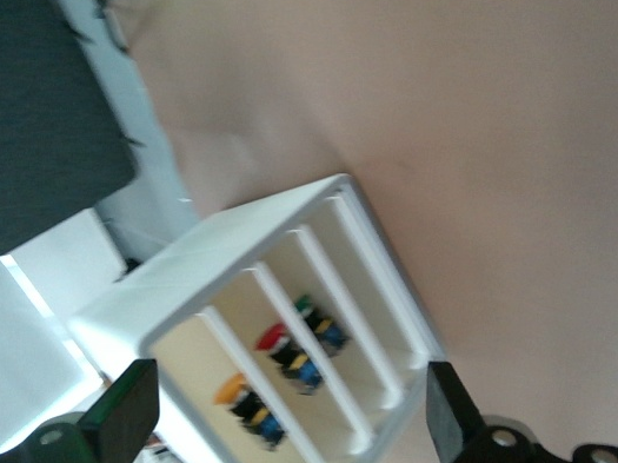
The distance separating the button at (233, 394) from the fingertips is 32 centimeters.
